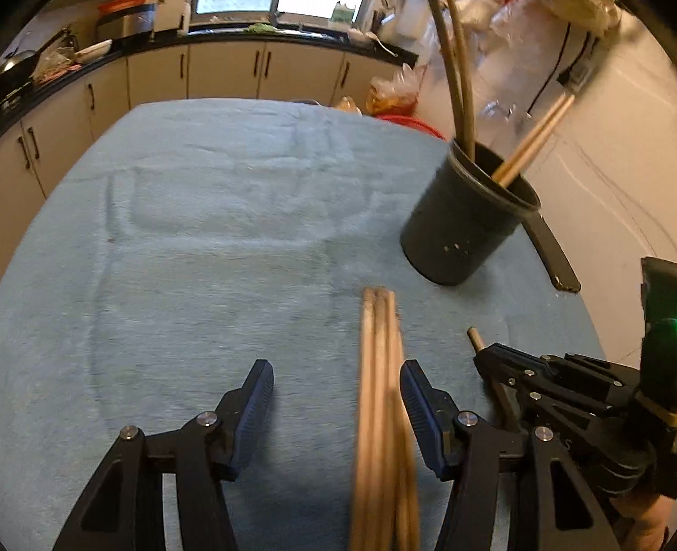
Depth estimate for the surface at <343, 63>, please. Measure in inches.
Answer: about 40.2 inches
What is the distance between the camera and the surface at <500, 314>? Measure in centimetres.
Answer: about 22.1 centimetres
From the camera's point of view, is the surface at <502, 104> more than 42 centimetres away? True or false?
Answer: true
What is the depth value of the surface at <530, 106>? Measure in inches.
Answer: about 18.4 inches
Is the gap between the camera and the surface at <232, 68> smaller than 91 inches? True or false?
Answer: true
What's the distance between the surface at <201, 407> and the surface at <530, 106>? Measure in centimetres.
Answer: about 82.5 centimetres
